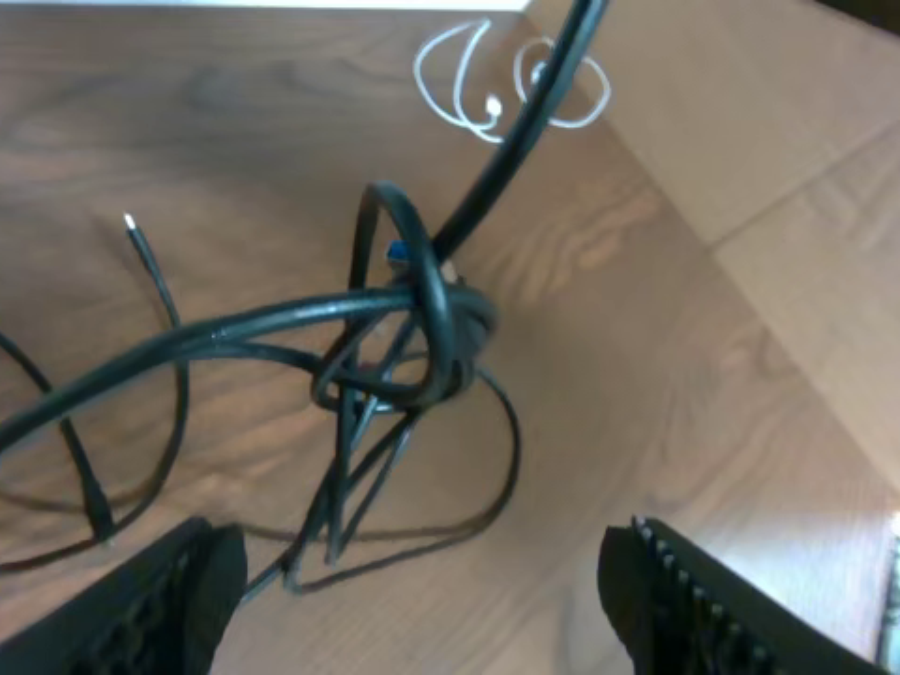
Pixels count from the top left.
To be level with the wooden side board at x=23, y=120, the gripper must still advance 12.2 in.
Aligning the fingers with the wooden side board at x=23, y=120, as seen in the wrist camera, takes a vertical move of 1.2 in up.
Compared with the fingertips, the wooden side board at x=23, y=120 sits off to the side by 9.5 in left.
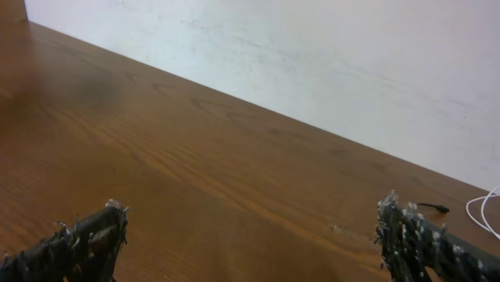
To be level with the wooden side board at x=251, y=190, the gripper must still advance 9.3 in.
